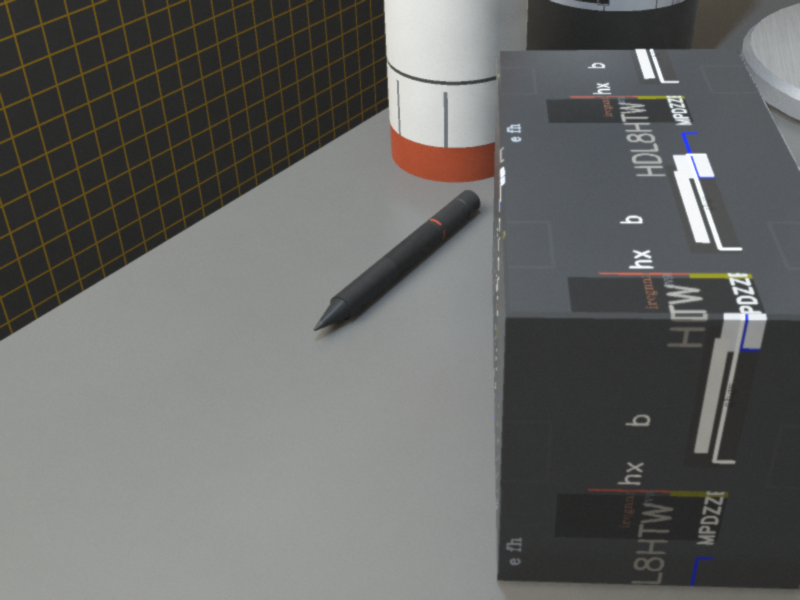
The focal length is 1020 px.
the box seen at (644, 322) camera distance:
19.1 cm
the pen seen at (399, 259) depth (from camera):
33.7 cm
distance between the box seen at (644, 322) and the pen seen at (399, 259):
15.4 cm
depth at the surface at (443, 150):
38.5 cm
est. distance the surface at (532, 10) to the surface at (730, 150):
23.0 cm
